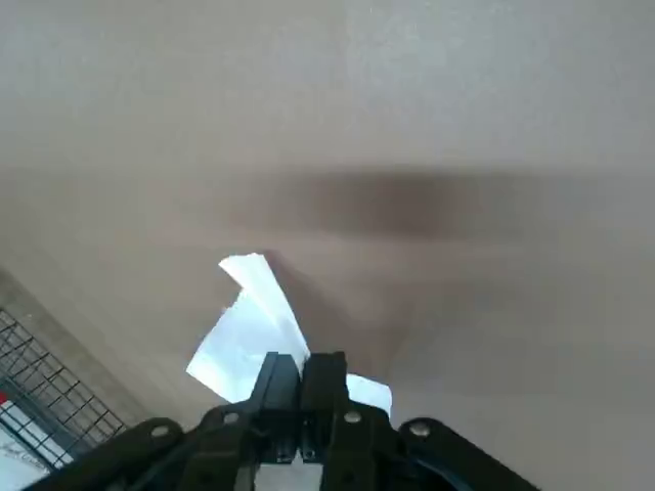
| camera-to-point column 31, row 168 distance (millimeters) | 222 |
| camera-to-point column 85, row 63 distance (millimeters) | 196 |
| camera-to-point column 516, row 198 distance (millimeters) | 174 |
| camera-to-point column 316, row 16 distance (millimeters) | 167 |
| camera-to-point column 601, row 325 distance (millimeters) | 183 |
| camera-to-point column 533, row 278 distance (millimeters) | 183 |
